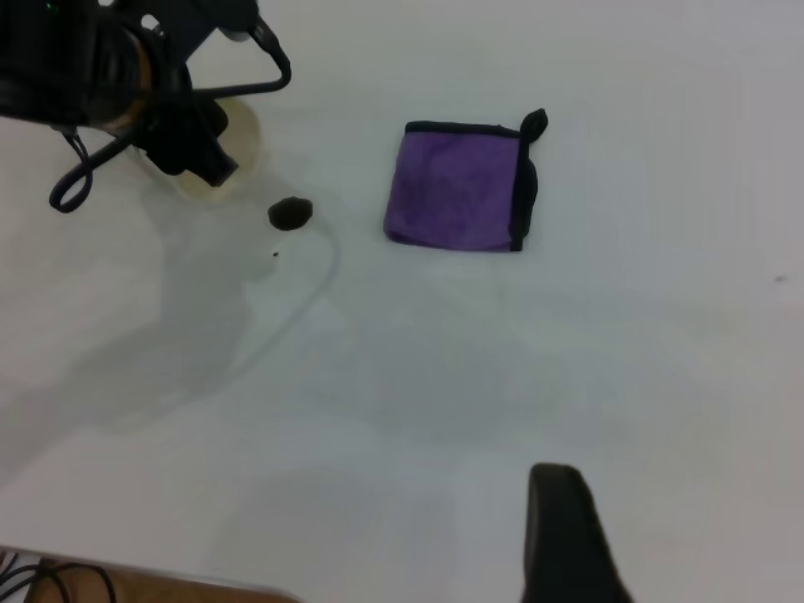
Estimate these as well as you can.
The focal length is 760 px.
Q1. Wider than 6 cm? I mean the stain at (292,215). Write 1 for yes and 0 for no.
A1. 0

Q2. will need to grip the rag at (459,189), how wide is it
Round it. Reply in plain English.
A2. Looks like 11 cm.

